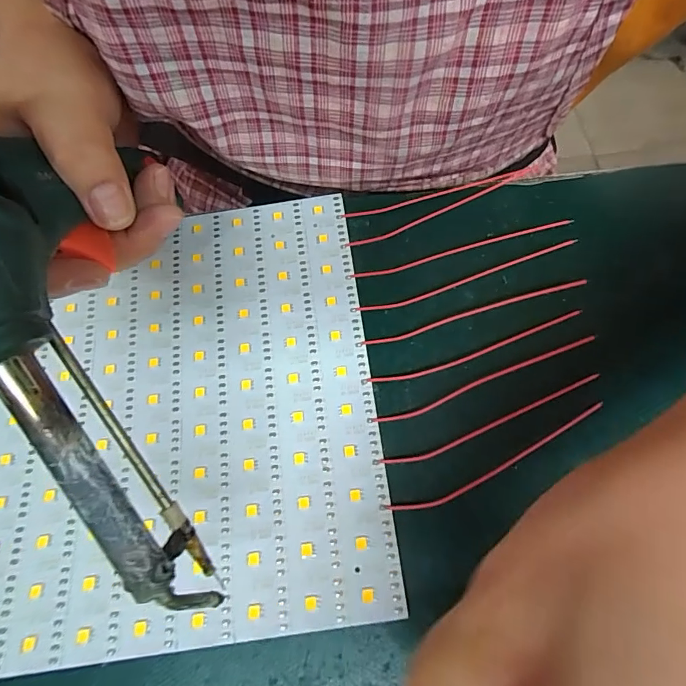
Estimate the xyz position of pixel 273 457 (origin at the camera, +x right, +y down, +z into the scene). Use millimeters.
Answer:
(-33, 53, 214)

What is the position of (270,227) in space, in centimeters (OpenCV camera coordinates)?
(-4.2, -6.8, 25.3)

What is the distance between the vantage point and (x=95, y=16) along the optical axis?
14.9 centimetres

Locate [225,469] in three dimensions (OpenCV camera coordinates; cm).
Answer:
(-5.5, 5.9, 21.3)

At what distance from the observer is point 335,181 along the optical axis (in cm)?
23.0

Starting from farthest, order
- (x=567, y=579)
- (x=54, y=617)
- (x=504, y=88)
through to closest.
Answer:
(x=54, y=617), (x=504, y=88), (x=567, y=579)

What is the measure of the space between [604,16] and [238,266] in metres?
0.195

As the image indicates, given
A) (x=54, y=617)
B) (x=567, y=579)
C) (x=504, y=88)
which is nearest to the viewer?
(x=567, y=579)

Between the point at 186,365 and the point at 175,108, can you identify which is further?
the point at 186,365

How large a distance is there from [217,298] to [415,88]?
14.4 centimetres

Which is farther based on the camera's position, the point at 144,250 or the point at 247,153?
the point at 247,153

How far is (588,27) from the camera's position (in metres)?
0.157

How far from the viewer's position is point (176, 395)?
0.744ft

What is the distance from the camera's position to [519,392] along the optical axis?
216mm

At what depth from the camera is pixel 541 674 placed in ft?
0.294

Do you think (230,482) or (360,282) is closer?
(230,482)

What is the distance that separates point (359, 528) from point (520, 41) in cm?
20.8

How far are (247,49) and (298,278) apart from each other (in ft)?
0.365

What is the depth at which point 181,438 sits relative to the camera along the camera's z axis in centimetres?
21.9

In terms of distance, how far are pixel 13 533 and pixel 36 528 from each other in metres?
0.010

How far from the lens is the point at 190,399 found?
225mm

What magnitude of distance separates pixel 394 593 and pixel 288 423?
8.5cm

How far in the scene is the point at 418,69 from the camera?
166 mm
